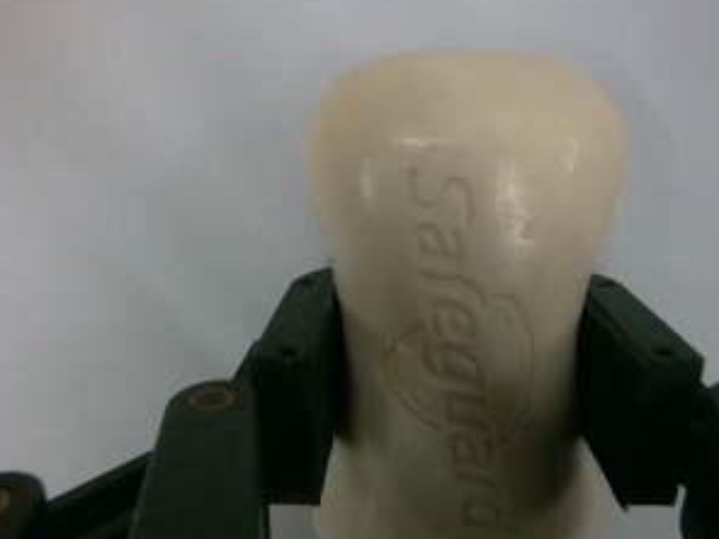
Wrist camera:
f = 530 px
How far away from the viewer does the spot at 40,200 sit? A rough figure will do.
About 11 cm from the camera.
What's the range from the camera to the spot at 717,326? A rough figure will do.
10 cm or so.
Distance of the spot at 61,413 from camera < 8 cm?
no
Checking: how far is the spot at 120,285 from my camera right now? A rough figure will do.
Looks like 11 cm.
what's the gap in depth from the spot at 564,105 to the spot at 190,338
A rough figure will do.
Just about 5 cm.
